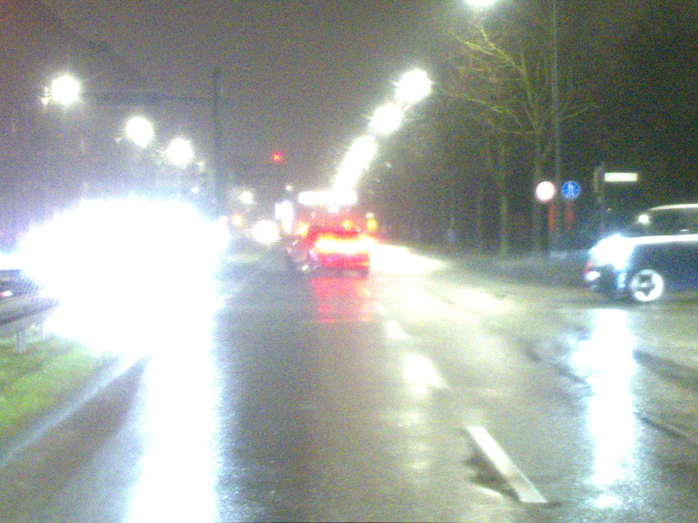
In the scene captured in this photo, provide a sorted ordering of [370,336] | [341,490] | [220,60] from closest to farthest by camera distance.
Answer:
[341,490] → [370,336] → [220,60]

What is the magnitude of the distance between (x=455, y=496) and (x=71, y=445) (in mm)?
3146

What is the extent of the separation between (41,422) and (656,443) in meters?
4.43

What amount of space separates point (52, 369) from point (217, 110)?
28.9 metres

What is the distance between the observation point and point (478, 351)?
1871 centimetres

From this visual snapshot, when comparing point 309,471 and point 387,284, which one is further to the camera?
point 387,284

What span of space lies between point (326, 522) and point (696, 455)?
338 cm

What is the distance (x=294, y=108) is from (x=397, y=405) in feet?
97.1

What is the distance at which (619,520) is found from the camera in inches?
314

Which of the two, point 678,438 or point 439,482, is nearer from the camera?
point 439,482

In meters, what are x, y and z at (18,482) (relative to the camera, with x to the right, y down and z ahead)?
(-2.01, 1.34, 9.09)

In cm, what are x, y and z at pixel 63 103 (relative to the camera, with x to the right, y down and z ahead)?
(-873, -479, 4564)

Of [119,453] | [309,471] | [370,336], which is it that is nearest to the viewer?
[309,471]

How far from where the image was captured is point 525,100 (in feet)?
174

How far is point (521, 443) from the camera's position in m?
10.9

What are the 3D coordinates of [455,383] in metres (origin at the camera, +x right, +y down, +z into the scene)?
(1.06, 1.21, 14.93)

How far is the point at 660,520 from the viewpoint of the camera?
799 centimetres

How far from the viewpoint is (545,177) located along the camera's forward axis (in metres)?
52.9

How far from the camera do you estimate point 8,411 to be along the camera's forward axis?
1089cm

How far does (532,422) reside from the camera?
12093 mm

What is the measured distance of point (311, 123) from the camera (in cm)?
4216

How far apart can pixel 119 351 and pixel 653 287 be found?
14.3 meters

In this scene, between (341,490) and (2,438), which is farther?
(2,438)
